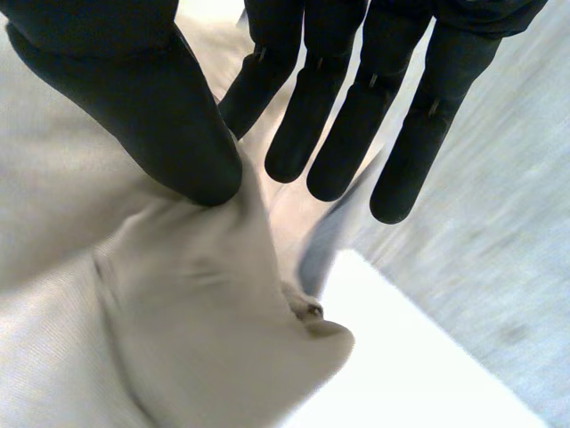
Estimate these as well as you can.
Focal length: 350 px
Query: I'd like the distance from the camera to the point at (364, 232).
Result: Roughly 23.8 in
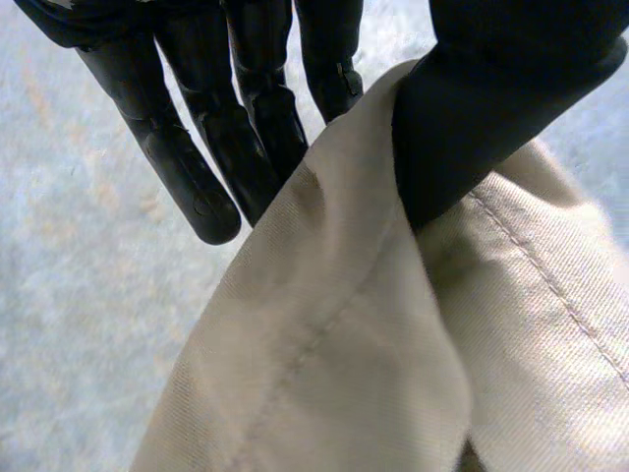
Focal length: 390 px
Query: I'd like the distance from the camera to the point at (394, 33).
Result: Roughly 29.2 in
